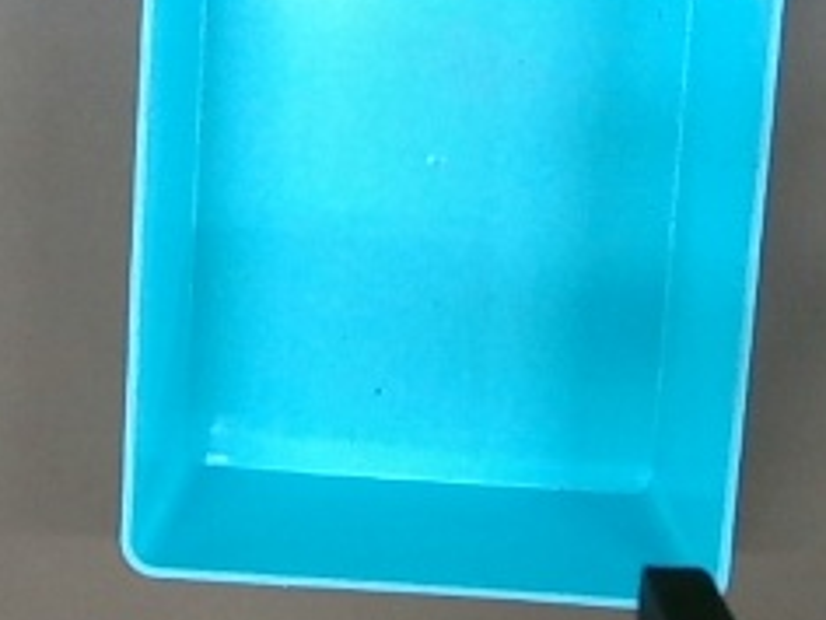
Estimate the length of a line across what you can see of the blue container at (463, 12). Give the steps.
Physical size: about 24.9 cm
Edge pixels: (138, 168), (760, 200)
Size in pixels = sqrt((760 - 138)^2 + (200 - 168)^2) = 623 px
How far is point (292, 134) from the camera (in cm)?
62.4
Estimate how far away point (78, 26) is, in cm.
62.2
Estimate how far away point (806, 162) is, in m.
0.618
